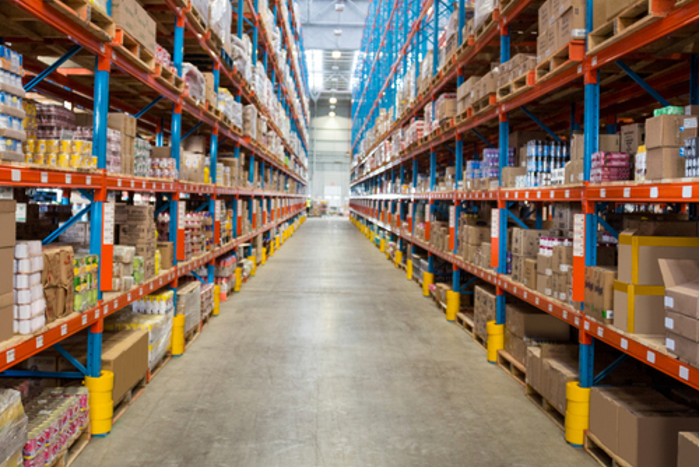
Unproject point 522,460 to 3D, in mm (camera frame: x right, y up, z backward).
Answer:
(1180, -1548, -4826)

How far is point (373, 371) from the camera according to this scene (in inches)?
277

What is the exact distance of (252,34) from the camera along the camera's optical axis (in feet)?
48.7

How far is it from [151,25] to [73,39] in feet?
4.99

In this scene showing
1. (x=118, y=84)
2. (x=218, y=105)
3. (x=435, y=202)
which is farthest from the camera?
(x=435, y=202)

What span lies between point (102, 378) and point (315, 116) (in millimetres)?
49428

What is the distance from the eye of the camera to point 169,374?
6.79m

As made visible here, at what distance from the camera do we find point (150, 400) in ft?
19.5

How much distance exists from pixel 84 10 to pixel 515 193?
428cm

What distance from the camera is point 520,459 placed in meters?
4.85

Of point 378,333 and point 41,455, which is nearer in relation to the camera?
point 41,455

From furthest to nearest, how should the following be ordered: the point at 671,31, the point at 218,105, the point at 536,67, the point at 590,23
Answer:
the point at 218,105, the point at 536,67, the point at 590,23, the point at 671,31

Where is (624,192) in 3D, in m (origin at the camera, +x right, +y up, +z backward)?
(1.78, 0.28, -4.46)

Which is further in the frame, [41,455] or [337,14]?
[337,14]

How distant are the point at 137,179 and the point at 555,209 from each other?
398 centimetres

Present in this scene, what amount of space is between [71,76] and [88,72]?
1.85ft

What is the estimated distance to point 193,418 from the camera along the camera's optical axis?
5505mm

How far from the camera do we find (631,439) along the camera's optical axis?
4330mm

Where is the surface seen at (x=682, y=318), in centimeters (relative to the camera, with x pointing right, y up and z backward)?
(183, -45, -383)

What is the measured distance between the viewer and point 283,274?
48.7ft

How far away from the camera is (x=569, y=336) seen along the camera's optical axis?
6.71m

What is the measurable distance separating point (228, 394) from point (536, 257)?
3064 mm

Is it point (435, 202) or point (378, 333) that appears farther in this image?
point (435, 202)
